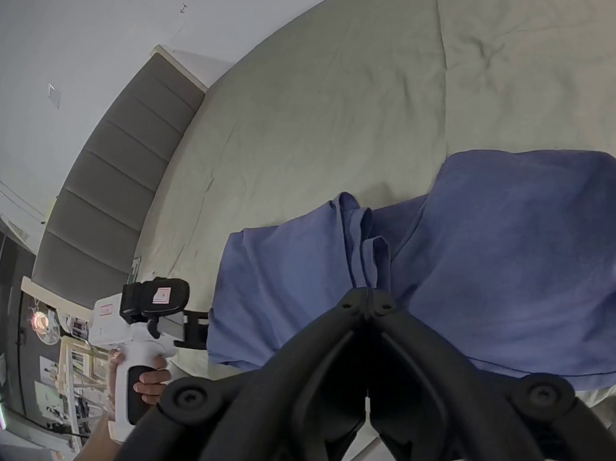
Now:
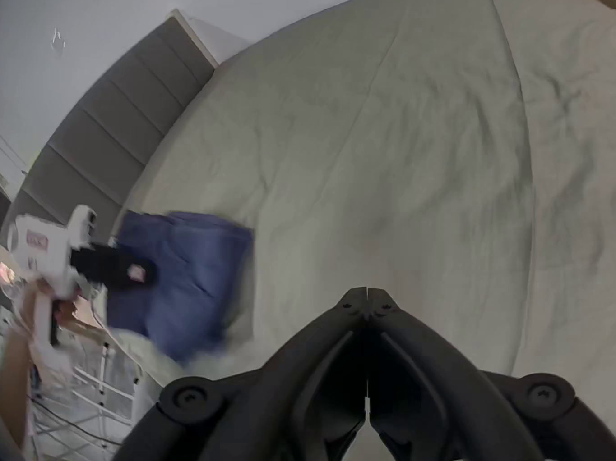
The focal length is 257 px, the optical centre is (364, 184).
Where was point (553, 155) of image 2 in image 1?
[471, 111]
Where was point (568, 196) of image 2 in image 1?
[483, 146]
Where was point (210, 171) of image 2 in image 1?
[205, 184]
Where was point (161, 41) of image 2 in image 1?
[150, 77]
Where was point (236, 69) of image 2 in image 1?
[222, 90]
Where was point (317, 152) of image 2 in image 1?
[280, 151]
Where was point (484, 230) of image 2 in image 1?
[401, 189]
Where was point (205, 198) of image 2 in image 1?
[203, 207]
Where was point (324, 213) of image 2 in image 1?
[284, 199]
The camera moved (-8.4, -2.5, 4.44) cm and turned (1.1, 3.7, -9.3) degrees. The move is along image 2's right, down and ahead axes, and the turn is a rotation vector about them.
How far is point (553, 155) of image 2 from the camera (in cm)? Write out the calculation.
Same point in image 1: (471, 111)
Lens distortion: too large to triangulate
Depth by eye: about 21.3 cm
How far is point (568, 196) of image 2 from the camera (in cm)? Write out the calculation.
Same point in image 1: (483, 146)
Lens distortion: too large to triangulate
Depth by eye: about 18.6 cm
